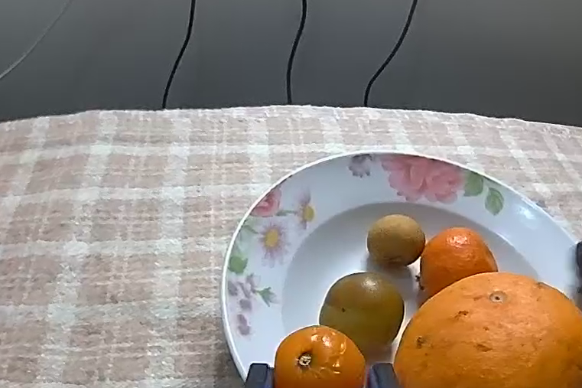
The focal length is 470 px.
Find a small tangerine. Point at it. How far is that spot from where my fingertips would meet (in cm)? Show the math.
Where the fingertips would meet: at (320, 379), depth: about 13.1 cm
Small tangerine: at (320, 373), depth: about 10.9 cm
Forward = object depth - fingertip depth = 10.9 - 13.1 = -2.2 cm
Right of the fingertips: about 0.0 cm
Down from the fingertips: about -0.7 cm
Distance = sqrt(forward^2 + right^2 + down^2) = sqrt((-2.2)^2 + 0.0^2 + (-0.7)^2) = 2.3 cm
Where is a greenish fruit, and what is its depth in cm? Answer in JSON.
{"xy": [362, 311], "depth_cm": 17.6}
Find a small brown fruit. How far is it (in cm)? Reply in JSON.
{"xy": [396, 240], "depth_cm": 21.1}
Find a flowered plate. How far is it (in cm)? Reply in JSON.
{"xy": [408, 166], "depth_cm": 24.0}
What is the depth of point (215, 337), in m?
0.19
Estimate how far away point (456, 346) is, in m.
0.14
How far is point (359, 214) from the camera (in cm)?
22.8
